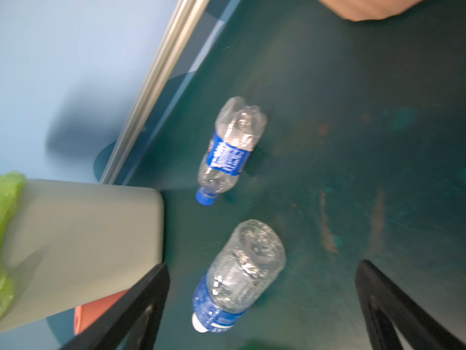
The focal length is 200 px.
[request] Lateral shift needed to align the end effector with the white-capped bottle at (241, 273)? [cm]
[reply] It comes to 1.3 cm to the left.
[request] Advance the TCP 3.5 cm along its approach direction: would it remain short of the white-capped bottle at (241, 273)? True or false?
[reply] True.
